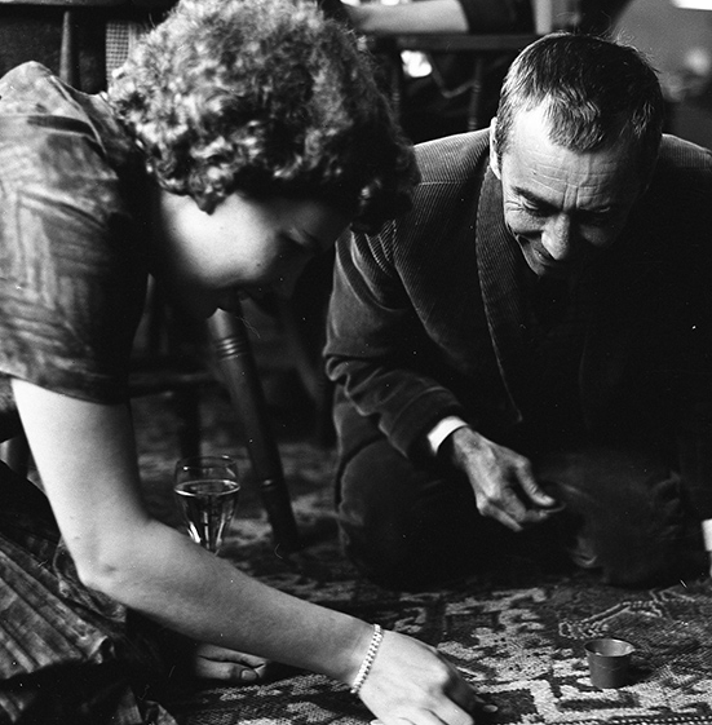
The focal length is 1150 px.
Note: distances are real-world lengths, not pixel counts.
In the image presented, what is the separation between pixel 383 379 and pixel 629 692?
0.54 meters

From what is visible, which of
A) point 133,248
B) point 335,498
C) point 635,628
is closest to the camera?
point 133,248

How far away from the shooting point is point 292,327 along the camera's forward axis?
2.20 meters

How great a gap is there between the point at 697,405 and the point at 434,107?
0.82m

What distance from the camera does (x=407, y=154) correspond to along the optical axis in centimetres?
103

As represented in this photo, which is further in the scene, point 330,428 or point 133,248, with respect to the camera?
point 330,428

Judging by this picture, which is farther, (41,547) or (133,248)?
(41,547)

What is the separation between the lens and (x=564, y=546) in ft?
5.19

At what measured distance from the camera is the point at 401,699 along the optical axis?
41.3 inches

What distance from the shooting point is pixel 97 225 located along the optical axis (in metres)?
0.91

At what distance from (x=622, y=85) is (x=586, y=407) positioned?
1.55ft

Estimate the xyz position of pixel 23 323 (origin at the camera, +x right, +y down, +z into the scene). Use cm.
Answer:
(-26, -3, 90)

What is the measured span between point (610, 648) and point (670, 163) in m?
0.58

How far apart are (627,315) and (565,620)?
15.2 inches

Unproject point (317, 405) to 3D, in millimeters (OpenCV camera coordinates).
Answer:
(-76, 84, 2257)

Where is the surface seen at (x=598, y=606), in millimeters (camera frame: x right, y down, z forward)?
(308, 309, 1449)

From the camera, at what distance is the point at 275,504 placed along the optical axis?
66.3 inches

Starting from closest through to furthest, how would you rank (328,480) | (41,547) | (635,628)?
(41,547), (635,628), (328,480)

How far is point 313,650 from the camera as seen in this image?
1.03 meters

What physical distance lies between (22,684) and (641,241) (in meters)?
0.87

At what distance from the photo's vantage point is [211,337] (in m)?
1.71

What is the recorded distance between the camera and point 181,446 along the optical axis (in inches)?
76.4

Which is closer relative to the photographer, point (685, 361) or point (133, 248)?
point (133, 248)
